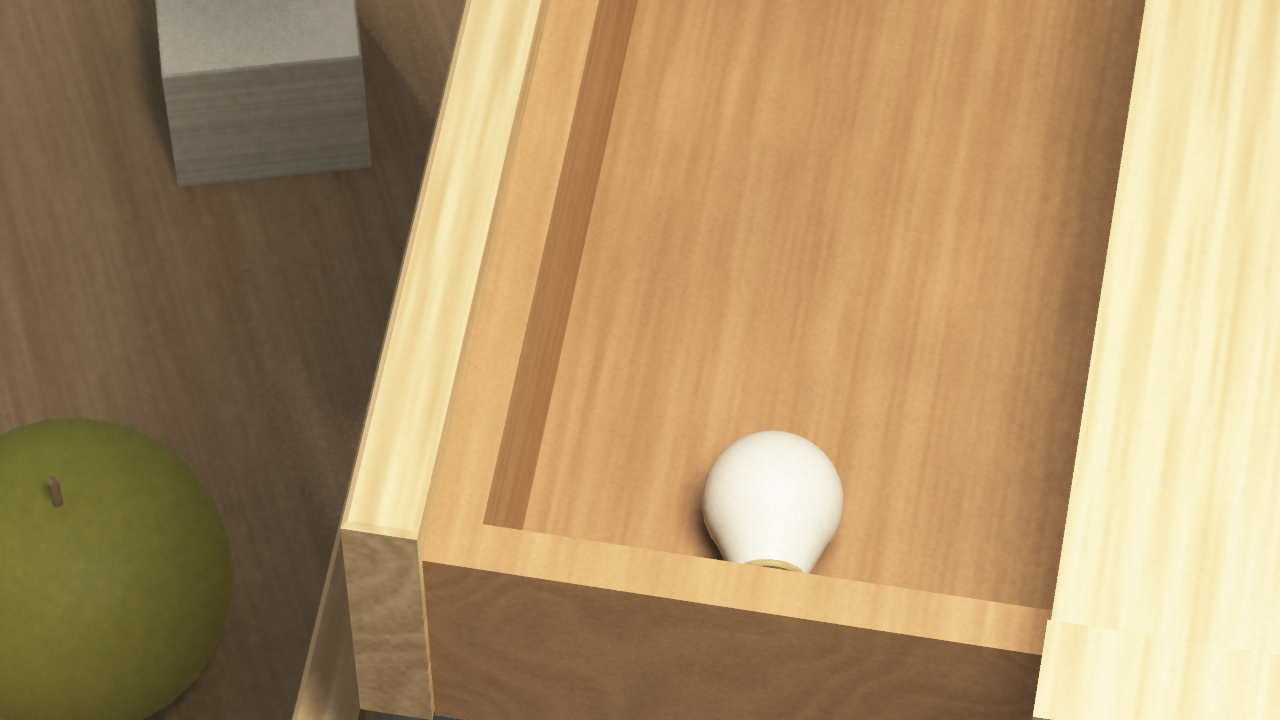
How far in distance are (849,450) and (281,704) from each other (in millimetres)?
388

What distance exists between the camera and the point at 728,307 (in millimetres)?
866

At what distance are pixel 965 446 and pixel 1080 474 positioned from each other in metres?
0.094

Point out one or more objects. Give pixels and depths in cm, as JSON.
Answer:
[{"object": "bulb", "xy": [773, 501], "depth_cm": 82.0}]

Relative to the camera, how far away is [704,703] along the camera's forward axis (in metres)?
0.808

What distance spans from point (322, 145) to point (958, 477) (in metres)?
0.460

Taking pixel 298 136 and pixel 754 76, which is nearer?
pixel 754 76

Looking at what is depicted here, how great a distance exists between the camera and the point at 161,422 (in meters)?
1.254

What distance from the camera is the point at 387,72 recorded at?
130.9 centimetres

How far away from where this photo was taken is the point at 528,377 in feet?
2.688

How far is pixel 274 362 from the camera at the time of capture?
1263 millimetres

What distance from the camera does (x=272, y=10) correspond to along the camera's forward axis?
125.9 centimetres

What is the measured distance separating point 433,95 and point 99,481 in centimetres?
18.4

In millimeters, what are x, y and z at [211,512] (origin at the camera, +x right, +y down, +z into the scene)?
(-100, 36, 1184)

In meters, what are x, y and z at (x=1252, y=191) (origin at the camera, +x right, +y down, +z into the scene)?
(0.095, -0.026, 0.784)

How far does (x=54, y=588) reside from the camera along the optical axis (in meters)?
1.155

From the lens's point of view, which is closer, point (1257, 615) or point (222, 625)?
point (1257, 615)

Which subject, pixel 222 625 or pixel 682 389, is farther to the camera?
pixel 222 625
